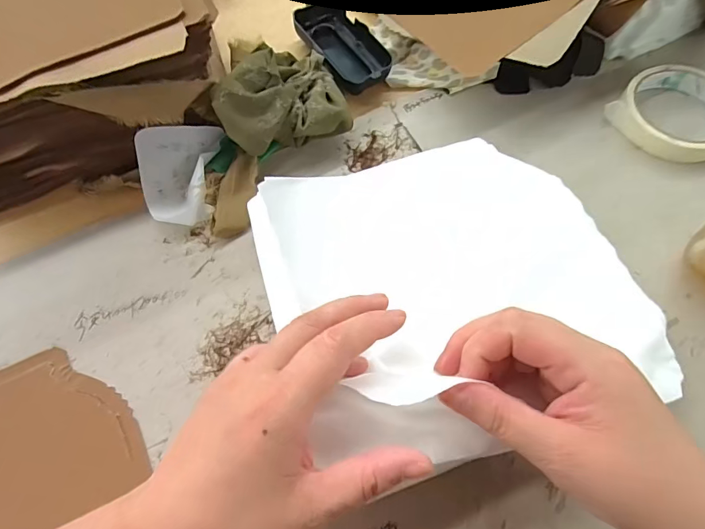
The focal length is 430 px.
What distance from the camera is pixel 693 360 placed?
30.8 cm

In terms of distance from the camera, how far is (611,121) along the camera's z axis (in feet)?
1.282

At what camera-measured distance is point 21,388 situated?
291 millimetres

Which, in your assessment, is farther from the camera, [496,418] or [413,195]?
[413,195]

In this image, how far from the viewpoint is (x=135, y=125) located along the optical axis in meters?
0.318

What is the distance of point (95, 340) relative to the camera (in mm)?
305

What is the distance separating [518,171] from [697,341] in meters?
0.167

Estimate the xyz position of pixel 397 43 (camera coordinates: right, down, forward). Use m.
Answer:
(0.042, -0.210, 0.413)

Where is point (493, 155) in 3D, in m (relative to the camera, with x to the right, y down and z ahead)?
(0.109, -0.085, 0.344)

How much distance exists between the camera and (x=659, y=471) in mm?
189

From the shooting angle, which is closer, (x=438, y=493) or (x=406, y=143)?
(x=438, y=493)

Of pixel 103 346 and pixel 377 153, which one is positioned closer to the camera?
pixel 103 346

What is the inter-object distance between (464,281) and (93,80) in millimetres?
287

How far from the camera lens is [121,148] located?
0.330 metres

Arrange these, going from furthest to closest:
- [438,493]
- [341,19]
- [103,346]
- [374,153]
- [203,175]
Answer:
1. [341,19]
2. [374,153]
3. [203,175]
4. [103,346]
5. [438,493]

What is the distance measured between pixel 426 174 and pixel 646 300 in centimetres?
16.4

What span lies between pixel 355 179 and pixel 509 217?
0.364 ft

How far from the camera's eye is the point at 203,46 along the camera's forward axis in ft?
1.057

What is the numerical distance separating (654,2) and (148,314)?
48.3 cm

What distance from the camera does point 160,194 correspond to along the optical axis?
1.134ft

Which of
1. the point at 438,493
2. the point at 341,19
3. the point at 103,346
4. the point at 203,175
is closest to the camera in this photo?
the point at 438,493

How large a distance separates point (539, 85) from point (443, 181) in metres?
0.172

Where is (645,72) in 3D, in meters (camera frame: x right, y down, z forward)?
(0.252, -0.166, 0.390)
